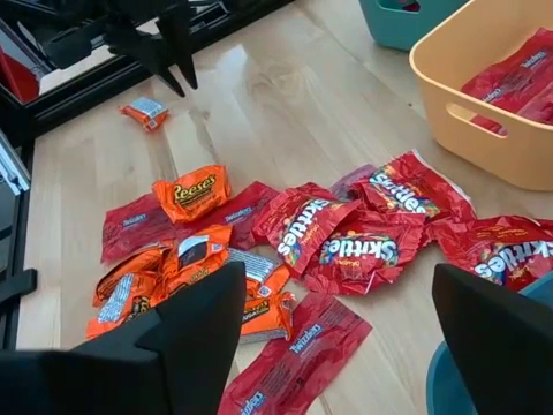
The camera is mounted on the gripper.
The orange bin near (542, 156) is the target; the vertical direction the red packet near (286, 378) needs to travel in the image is up.
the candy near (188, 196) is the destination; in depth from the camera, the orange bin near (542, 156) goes farther
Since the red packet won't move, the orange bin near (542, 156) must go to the left in the image to meet it.
